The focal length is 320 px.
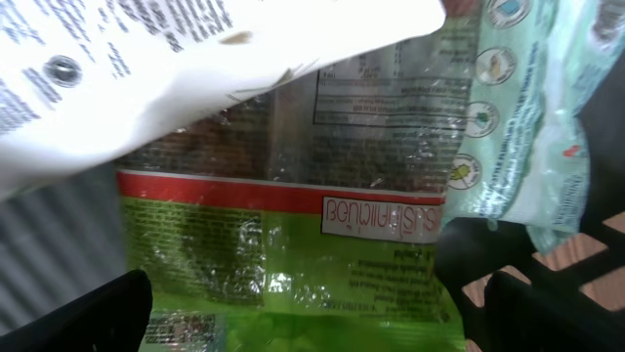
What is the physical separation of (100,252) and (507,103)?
171 mm

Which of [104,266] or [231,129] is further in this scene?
[104,266]

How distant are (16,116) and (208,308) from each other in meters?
0.083

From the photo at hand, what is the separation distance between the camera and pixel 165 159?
108 millimetres

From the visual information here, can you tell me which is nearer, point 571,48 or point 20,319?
point 571,48

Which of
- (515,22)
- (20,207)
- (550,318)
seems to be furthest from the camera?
(20,207)

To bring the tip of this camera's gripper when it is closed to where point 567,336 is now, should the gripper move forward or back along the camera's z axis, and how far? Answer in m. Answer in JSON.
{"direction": "back", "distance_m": 0.034}

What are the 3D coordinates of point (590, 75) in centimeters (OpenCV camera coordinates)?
(10.0, -3.7, 11.3)

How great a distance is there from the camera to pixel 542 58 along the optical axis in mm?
103

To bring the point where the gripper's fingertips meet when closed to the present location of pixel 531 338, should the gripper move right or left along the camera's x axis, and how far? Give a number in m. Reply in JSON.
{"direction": "right", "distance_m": 0.050}

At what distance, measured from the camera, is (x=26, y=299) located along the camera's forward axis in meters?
0.138

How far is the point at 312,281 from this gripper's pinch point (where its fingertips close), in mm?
16

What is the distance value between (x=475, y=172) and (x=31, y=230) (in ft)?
0.579

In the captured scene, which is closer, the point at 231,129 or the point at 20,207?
the point at 231,129

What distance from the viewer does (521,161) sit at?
0.108 metres

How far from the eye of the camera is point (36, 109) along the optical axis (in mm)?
81

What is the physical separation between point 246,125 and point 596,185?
0.168 metres

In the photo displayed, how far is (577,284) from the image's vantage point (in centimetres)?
14.8

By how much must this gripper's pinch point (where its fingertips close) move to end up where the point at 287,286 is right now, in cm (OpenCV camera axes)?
(-0.8, 0.5, 1.7)

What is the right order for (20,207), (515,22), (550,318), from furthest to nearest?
(20,207) → (515,22) → (550,318)

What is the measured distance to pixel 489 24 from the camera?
0.330ft

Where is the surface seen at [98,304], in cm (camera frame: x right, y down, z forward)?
(-4.8, 2.9, 7.0)

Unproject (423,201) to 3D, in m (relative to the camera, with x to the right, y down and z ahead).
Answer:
(0.035, 0.008, 0.102)

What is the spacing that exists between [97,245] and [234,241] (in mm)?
72

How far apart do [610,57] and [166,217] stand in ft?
0.562

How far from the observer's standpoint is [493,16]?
100 mm

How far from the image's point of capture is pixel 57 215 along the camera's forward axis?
0.131 meters
